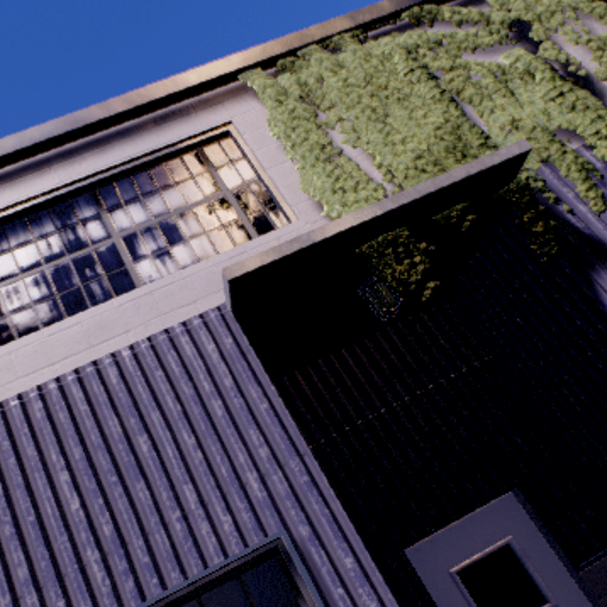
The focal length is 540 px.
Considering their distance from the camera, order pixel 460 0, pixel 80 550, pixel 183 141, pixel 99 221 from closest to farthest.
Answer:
pixel 80 550 → pixel 99 221 → pixel 183 141 → pixel 460 0

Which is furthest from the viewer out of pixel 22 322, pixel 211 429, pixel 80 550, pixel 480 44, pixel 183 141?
pixel 480 44

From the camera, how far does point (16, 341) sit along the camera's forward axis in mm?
4485

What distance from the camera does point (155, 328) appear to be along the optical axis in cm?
464

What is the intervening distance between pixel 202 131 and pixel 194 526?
4.04 meters

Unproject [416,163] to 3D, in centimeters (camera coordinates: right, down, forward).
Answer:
(105, -130, 558)

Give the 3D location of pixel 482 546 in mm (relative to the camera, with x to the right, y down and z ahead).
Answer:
(1952, 2693, 5898)

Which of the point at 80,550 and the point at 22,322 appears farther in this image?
the point at 22,322

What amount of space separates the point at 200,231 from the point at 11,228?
75.2 inches

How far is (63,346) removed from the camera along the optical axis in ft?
14.7

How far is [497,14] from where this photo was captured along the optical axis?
672cm

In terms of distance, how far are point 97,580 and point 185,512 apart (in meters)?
0.78

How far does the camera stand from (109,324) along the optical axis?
463cm

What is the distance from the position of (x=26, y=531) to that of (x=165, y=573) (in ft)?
3.62

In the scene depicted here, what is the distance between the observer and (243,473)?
4017 millimetres

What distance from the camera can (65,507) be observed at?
3.78 metres

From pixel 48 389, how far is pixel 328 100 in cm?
412

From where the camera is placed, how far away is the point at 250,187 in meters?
5.73

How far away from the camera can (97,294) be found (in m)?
4.96

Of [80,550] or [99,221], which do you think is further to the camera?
[99,221]

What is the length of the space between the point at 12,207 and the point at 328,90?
3498 mm

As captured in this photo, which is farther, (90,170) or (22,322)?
(90,170)

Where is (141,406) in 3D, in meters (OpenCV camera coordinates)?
(-1.33, 0.84, 4.25)
